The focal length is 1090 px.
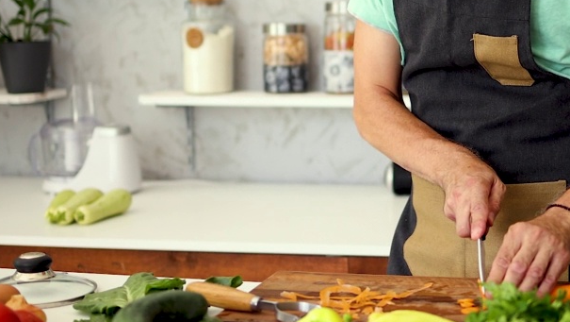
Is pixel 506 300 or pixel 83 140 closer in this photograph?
pixel 506 300

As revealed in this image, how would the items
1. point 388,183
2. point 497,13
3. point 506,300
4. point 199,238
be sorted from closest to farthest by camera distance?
point 506,300 → point 497,13 → point 199,238 → point 388,183

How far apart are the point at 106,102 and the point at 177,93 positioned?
14.0 inches

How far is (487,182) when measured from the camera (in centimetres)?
172

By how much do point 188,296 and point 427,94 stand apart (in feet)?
2.31

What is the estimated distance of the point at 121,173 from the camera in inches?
129

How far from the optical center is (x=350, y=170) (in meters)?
3.45

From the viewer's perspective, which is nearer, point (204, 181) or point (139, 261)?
point (139, 261)

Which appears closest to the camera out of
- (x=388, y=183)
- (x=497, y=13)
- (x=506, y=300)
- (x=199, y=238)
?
(x=506, y=300)

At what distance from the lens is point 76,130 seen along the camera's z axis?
11.1 feet

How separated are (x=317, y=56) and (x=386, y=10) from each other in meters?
1.40

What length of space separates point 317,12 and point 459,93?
4.76 ft

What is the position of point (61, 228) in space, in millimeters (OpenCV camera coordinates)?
(-584, 178, 2939)

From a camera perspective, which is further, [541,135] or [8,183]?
[8,183]

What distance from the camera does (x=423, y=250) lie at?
6.55ft

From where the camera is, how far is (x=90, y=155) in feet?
10.8

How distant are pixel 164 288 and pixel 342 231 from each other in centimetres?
112

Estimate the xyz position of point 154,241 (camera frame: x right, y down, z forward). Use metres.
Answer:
(-0.32, 0.20, 2.77)

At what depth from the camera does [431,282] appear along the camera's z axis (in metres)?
1.74

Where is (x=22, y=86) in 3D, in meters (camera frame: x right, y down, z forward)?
(-0.80, -0.23, 3.44)

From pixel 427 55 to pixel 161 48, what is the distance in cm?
171

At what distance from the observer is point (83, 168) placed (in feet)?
10.8

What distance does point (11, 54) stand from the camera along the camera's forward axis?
342 centimetres
